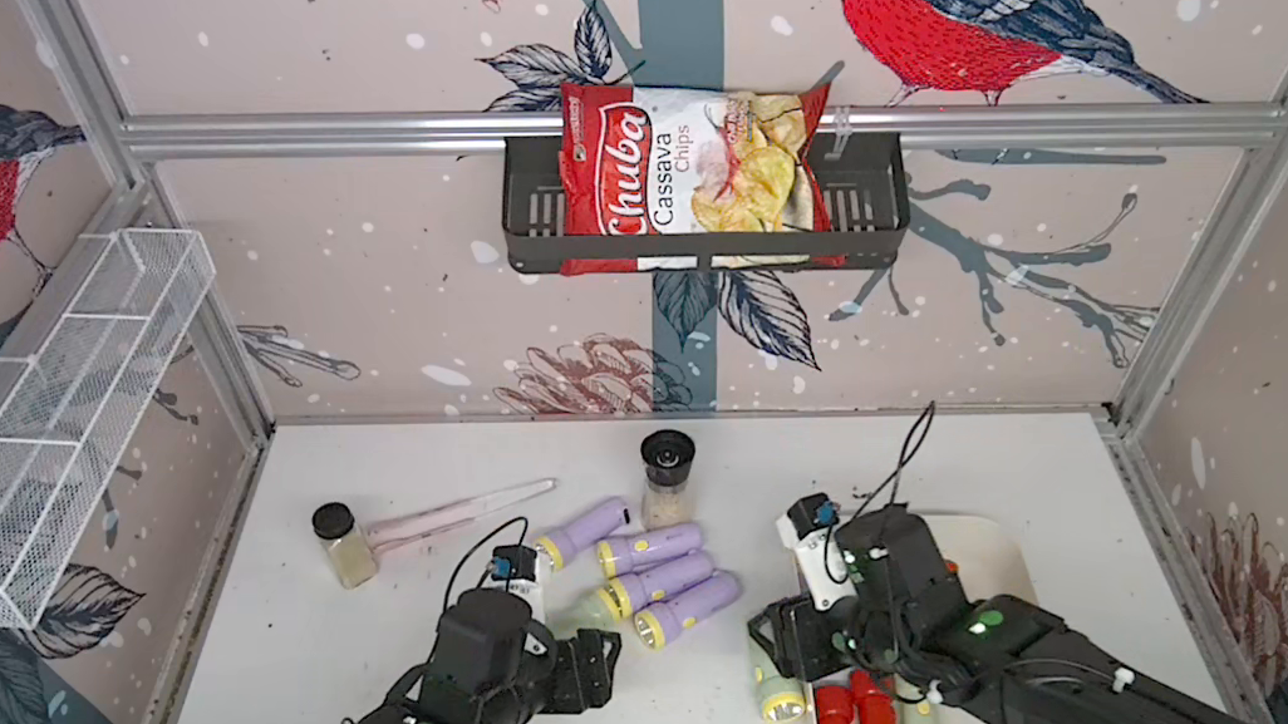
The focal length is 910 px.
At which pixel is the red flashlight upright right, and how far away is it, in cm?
(835, 708), 91.8 cm
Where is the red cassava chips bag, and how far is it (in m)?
(634, 159), 0.886 m
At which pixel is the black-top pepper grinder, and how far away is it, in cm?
(667, 454), 103.8 cm
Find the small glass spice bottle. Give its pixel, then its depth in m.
(334, 523), 1.000 m
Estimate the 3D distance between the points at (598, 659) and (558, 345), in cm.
54.7
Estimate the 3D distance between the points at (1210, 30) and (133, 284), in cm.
110.8
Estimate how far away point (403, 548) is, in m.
1.099
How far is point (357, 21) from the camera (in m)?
0.896
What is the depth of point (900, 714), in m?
0.927
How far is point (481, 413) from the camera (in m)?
1.270
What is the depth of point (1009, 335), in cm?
119.9
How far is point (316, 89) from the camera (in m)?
0.927
